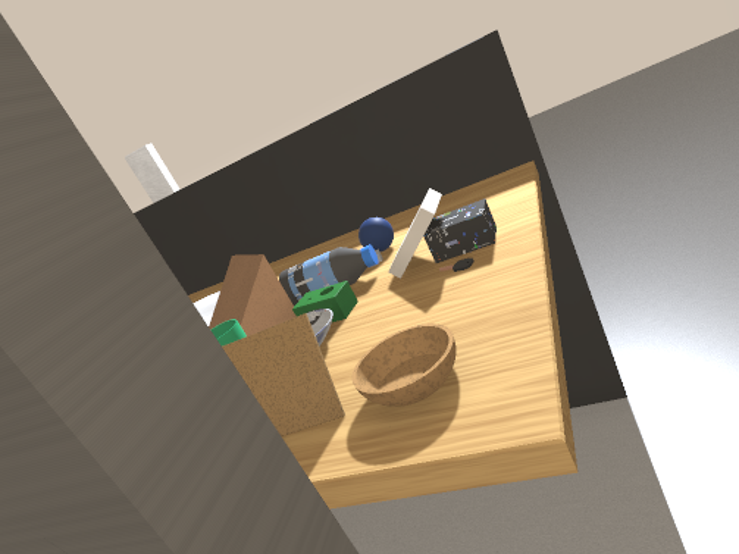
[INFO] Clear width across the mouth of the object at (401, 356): 8.8 cm
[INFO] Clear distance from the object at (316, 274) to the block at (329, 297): 3.2 cm
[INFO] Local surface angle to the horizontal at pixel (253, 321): 90°
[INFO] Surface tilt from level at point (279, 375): 68°
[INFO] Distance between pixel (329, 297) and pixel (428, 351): 20.5 cm
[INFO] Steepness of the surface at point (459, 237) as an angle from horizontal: 90°
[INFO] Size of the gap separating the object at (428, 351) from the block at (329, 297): 16.6 cm
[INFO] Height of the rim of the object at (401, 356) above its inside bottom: 2.4 cm
